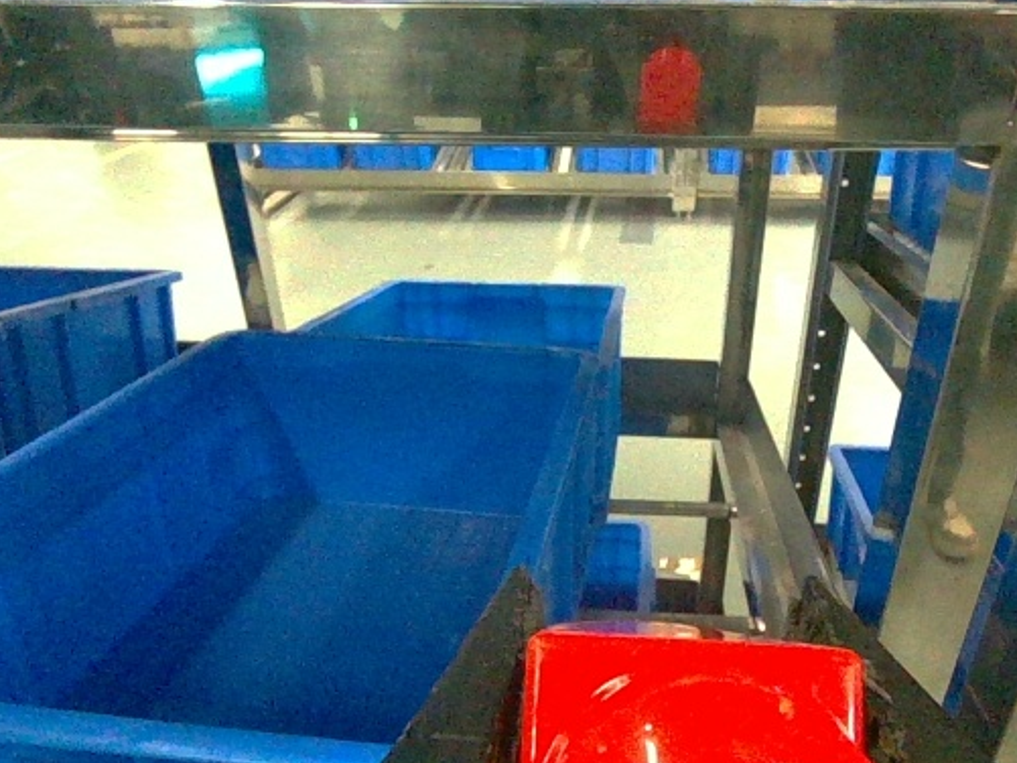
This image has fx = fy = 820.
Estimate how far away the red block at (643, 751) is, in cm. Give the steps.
Physical span ~ 2.8 cm
Edge pixels: (522, 751), (863, 751)
Span in pixels = 863 - 522 = 341 px
Depth = focal length * physical span / span in pixels = 820 * 2.8 / 341 = 6.7 cm
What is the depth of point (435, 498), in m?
0.727
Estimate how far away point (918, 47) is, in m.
0.228
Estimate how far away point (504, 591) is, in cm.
8.7
